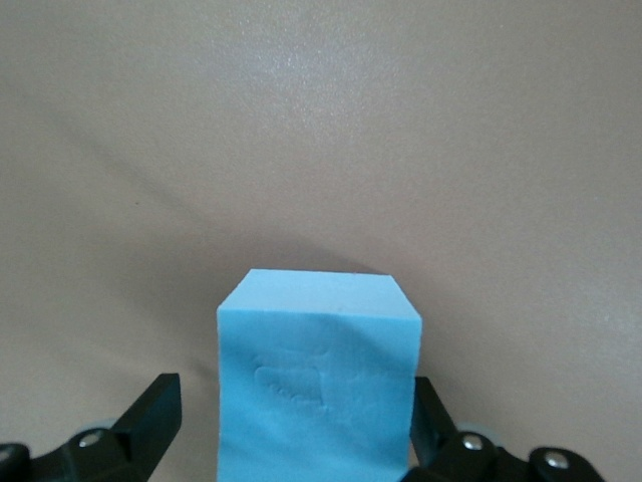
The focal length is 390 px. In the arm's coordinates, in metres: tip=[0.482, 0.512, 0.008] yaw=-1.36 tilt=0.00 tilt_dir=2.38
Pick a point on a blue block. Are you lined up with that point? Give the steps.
Blue block: pixel (318, 377)
Spot straight below the gripper: (298, 384)
Gap right in the picture ≈ 0.010 m
Gap up in the picture ≈ 0.027 m
Picture right, in the arm's axes = (cos(yaw), sin(yaw)) = (cos(-1.36), sin(-1.36)) = (0.209, -0.978)
Picture up, in the arm's axes = (-sin(yaw), cos(yaw)) = (0.978, 0.209)
Move = gap right × picture right + gap up × picture up = 0.010 × (0.209, -0.978) + 0.027 × (0.978, 0.209) = (0.028, -0.004) m
Goal = tip + move = (0.482, 0.512) + (0.028, -0.004) = (0.510, 0.508) m
Distance to move = √(0.028² + (-0.004)²) = 0.028 m
Lined up (within 0.02 m)? 0.028 ≥ 0.02, so no
